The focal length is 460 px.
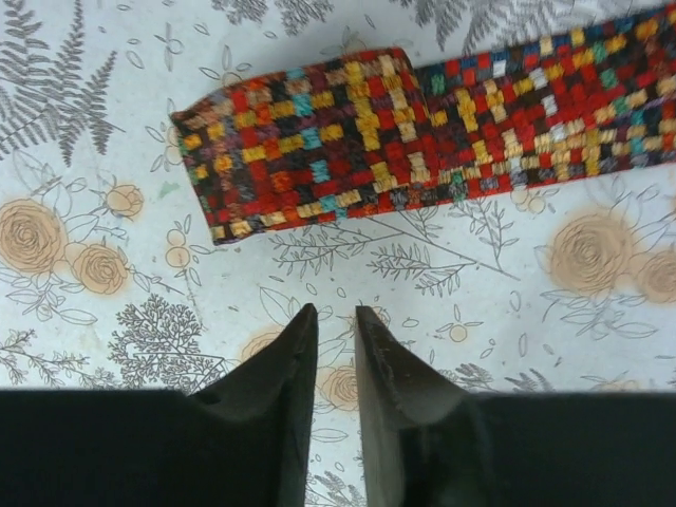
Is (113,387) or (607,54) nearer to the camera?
(607,54)

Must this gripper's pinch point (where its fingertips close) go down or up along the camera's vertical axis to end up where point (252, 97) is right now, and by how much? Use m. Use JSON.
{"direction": "up", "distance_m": 0.076}

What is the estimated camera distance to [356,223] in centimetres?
23.0

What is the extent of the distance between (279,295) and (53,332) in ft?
0.415

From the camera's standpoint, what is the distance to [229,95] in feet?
0.548

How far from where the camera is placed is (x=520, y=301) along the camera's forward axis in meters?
0.235

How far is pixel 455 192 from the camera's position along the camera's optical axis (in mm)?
218

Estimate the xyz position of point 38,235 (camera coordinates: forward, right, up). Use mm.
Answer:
(237, -157, 10)

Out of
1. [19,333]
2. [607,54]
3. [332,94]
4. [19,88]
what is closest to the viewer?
[332,94]

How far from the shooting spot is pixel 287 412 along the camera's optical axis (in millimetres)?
68

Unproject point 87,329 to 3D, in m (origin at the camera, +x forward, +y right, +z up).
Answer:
(0.246, -0.136, -0.041)

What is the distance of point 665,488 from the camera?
2.9 cm

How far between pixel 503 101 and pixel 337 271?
113 millimetres

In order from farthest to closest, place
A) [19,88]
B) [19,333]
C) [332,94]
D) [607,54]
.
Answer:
[19,333]
[19,88]
[607,54]
[332,94]

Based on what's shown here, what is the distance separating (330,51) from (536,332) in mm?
175

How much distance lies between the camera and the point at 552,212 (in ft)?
0.742

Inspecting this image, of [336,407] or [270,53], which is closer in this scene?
[270,53]

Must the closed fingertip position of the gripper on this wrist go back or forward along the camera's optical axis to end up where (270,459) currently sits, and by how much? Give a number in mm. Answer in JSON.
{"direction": "back", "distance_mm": 98}

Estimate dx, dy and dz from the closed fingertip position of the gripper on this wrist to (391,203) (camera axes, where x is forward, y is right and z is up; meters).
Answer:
(0.073, 0.026, 0.044)

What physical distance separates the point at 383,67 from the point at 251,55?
0.077 meters

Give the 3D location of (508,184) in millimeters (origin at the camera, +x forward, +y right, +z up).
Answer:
(216, 81, 33)

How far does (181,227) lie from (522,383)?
19.8 cm

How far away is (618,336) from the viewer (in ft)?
0.776

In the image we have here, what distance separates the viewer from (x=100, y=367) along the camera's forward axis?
249 millimetres

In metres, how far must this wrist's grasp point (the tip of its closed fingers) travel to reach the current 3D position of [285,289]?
0.093

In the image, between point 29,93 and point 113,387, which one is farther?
point 113,387

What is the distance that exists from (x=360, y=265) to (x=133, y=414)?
0.204 meters
